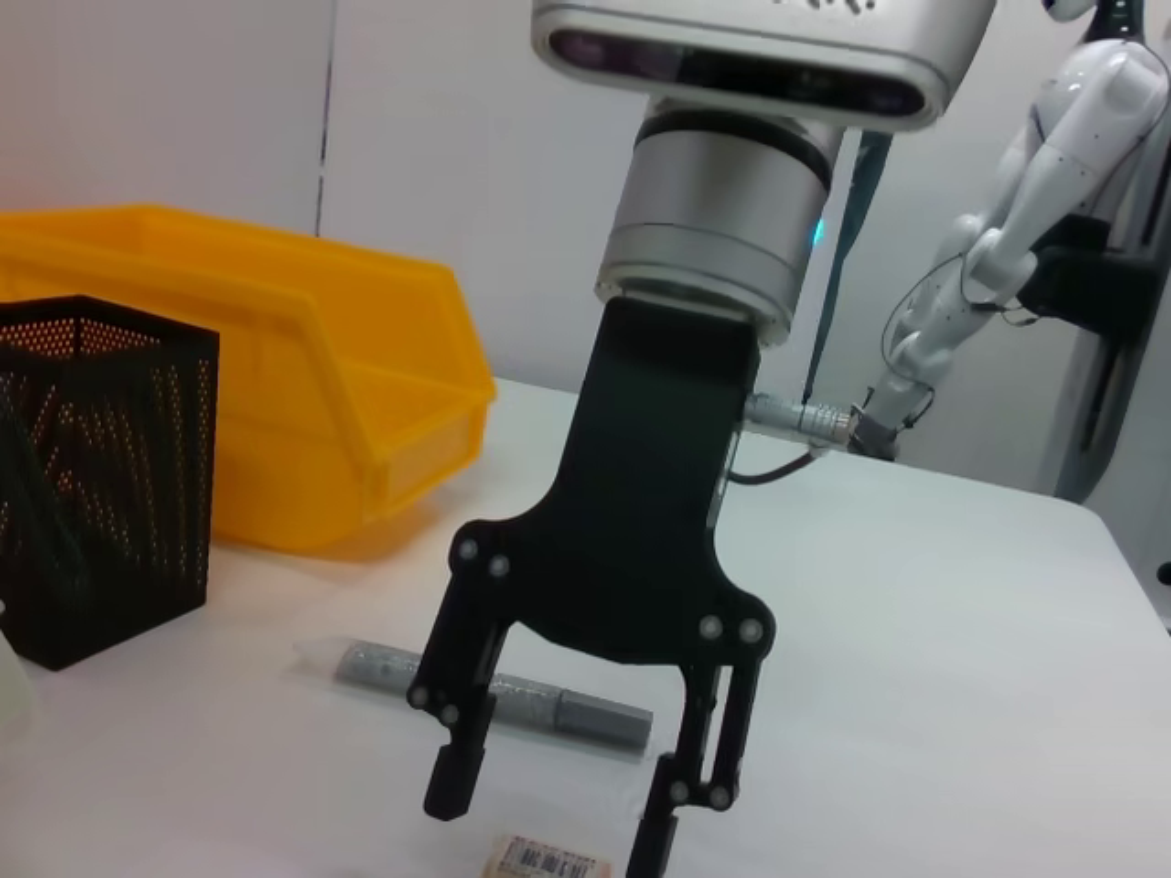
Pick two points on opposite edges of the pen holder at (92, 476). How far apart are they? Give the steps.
Physical size ≈ 13.1 cm
Opposite edges: (109, 304), (109, 646)
Apparent size = 646 - 304 = 342 px
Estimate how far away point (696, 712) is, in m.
0.26
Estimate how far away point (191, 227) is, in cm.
60.1
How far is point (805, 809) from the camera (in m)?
0.37
